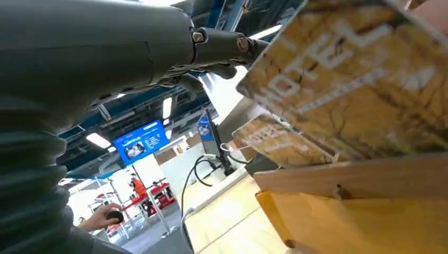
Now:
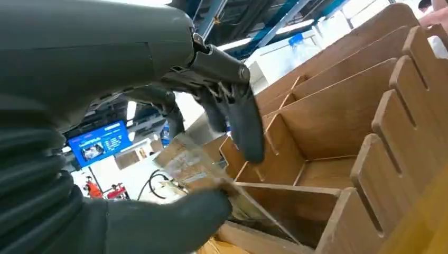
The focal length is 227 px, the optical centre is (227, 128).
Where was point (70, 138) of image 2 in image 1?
[114, 138]
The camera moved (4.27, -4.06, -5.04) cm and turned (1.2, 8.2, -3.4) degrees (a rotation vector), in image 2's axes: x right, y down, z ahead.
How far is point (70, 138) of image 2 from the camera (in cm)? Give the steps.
In image 1: (114, 138)
Lens distortion: small
With the camera's turn undone = (114, 138) rotated by (-1.2, -8.2, 3.4) degrees = (69, 136)
Disparity in y = 136 - 138 = -2 px, too small to triangulate
Depth ~ 546.6 cm
